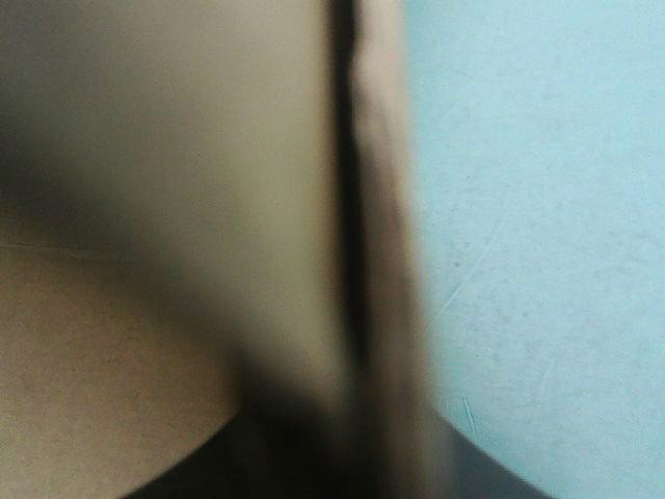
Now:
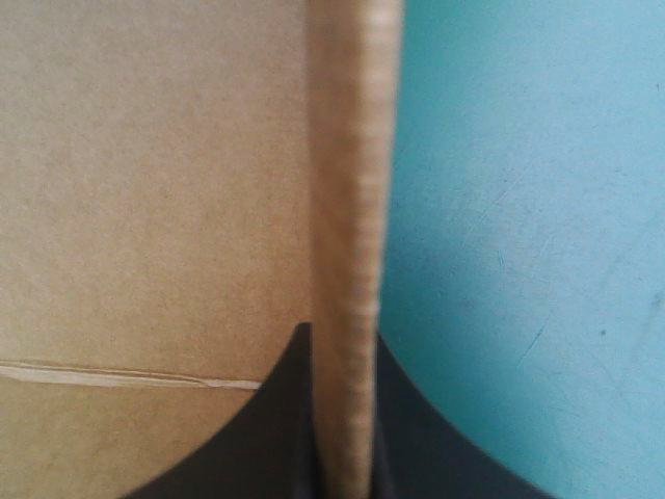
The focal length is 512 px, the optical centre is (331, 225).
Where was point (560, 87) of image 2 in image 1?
[505, 83]
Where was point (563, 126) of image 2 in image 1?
[520, 145]
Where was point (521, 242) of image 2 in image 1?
[479, 360]
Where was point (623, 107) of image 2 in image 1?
[612, 108]
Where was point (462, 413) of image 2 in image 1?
out of view
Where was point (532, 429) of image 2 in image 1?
out of view
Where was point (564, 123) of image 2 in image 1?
[521, 140]
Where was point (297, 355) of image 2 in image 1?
on the gripper
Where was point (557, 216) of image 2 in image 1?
[536, 306]
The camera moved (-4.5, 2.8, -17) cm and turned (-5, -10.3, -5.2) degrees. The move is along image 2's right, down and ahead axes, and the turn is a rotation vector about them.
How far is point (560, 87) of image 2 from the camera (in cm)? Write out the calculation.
Same point in image 1: (505, 83)
Lens distortion: small
With the camera's turn undone = (505, 83) rotated by (5, 10.3, 5.2) degrees = (639, 42)
Shift in x = 639 - 560 = 79 px
Pixels from centre = 639 - 331 = 308 px
Depth = (focal length * move right - pixels from centre * move ahead) / shift = (512 * (-4.5) - 308 * (-17)) / 79 = (-2304 - (-5236)) / 79 = 2932 / 79 = 37.1 cm
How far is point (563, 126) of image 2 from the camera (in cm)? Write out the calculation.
Same point in image 1: (520, 145)
Lens distortion: small
With the camera's turn undone = (520, 145) rotated by (5, 10.3, 5.2) degrees = (647, 113)
Shift in x = 647 - 563 = 84 px
Pixels from centre = 647 - 331 = 316 px
Depth = (focal length * move right - pixels from centre * move ahead) / shift = (512 * (-4.5) - 316 * (-17)) / 84 = (-2304 - (-5372)) / 84 = 3068 / 84 = 36.5 cm
